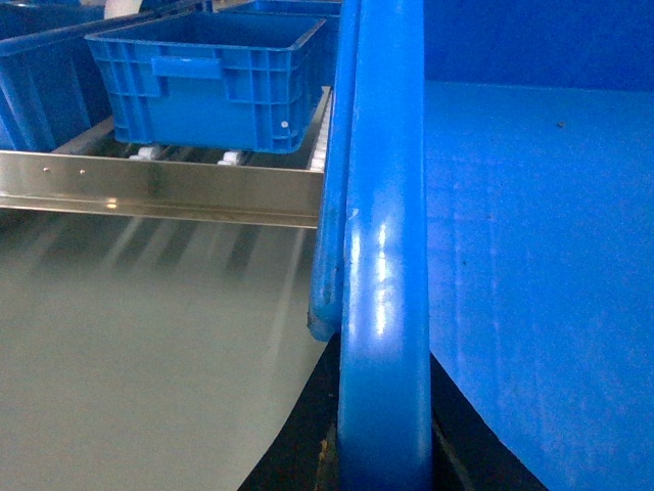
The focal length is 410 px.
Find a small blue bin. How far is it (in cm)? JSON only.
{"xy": [226, 81], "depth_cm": 62.1}
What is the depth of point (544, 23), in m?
0.228
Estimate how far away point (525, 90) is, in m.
0.266
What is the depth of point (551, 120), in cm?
28.3
